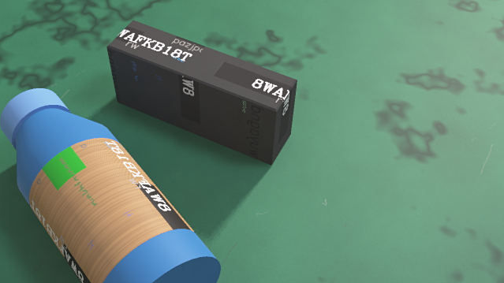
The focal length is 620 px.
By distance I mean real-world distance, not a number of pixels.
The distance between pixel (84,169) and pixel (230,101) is 76 mm.
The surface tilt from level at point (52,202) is 49°.
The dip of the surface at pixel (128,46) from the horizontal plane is 0°.
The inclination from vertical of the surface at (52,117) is 65°.
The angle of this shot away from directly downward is 40°.
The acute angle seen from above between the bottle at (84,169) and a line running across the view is 52°.
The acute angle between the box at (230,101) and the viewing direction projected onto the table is 66°.
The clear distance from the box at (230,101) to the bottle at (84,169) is 30 mm.
